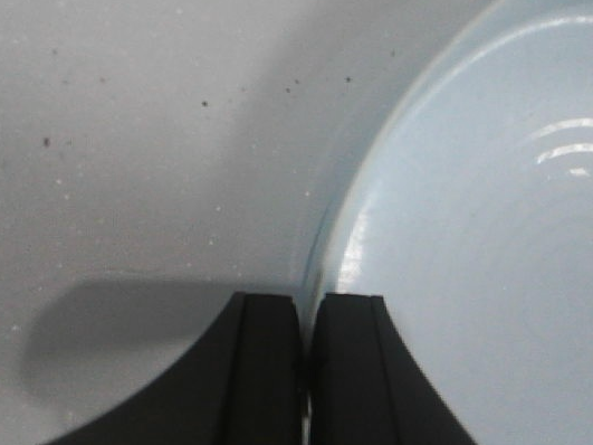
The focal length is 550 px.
distance camera to point column 565, row 199: 152 millimeters.
measured distance point column 55, row 417 to point column 259, row 235: 60 millimeters.
real distance point column 565, row 199 to point column 506, row 142: 28 millimeters.
point column 437, row 123 / point column 428, row 0 distance: 30 millimeters.
distance from camera to point column 506, row 142: 141 millimeters.
